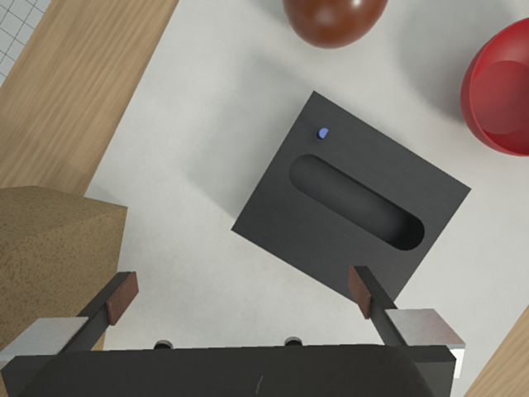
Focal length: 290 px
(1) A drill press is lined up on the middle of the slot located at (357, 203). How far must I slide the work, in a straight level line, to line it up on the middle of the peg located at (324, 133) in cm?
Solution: 5 cm
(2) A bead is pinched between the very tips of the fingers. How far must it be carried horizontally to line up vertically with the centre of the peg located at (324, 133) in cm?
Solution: 8 cm
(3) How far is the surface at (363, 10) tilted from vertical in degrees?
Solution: 40 degrees
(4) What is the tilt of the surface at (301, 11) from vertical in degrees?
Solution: 25 degrees
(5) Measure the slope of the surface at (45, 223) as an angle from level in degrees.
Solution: 90 degrees
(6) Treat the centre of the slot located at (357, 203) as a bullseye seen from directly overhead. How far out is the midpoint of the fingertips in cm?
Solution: 8 cm
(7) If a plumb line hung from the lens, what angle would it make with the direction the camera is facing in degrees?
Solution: 7 degrees
